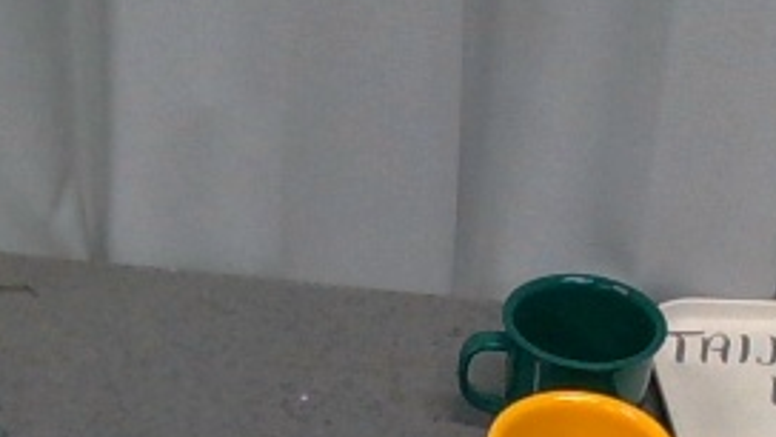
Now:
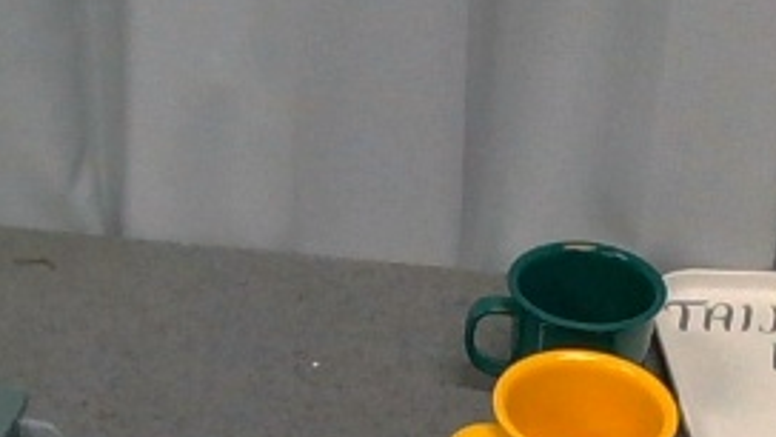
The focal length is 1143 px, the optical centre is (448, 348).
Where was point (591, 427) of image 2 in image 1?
out of view
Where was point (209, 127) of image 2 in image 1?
[196, 150]
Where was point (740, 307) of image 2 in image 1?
[738, 337]
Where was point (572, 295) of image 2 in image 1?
[569, 332]
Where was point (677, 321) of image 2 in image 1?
[673, 352]
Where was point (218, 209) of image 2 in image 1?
[204, 234]
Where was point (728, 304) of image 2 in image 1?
[726, 334]
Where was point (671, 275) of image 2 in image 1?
[669, 305]
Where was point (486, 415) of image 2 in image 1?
out of view
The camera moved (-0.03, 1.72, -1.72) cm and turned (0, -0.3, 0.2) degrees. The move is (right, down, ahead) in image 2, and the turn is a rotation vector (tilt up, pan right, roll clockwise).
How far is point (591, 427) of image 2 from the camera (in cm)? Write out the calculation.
In image 1: out of view, so can't triangulate
Depth by eye ~ 50.1 cm
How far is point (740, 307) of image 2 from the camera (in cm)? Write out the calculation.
In image 1: (738, 337)
Lens distortion: small
With the camera's turn undone = (738, 337) rotated by (0, 0.3, -0.2) degrees = (744, 336)
Shift in y = 336 - 307 = 29 px
Pixels from centre = 336 - 348 = -12 px
Depth = (focal length * move down - pixels from centre * move ahead) / shift = (1143 * 1.72 - (-12) * (-1.72)) / 29 = (1965.96 - 20.64) / 29 = 1945.32 / 29 = 67.1 cm
